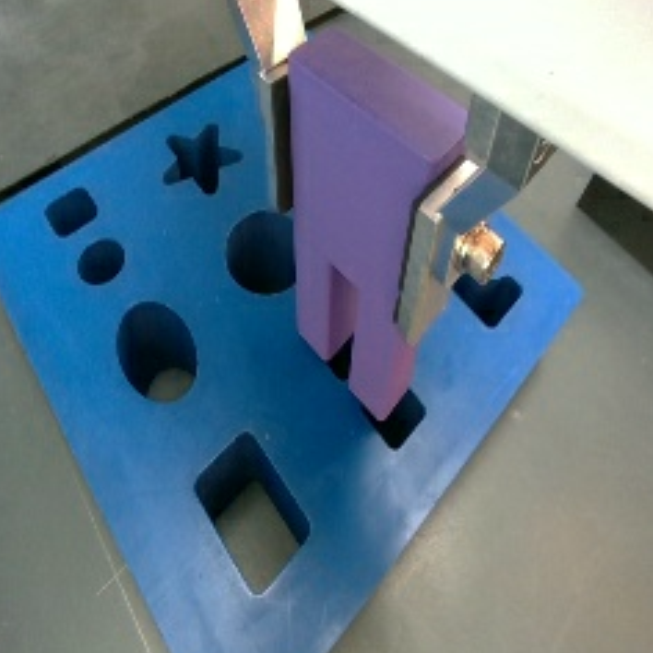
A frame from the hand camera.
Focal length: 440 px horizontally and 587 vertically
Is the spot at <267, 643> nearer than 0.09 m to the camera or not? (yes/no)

no

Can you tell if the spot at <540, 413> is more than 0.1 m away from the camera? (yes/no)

yes

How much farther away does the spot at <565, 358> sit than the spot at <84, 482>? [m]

0.054 m, approximately.

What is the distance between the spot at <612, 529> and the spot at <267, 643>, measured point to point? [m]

Somewhere around 0.190 m.

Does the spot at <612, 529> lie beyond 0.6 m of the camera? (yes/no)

no

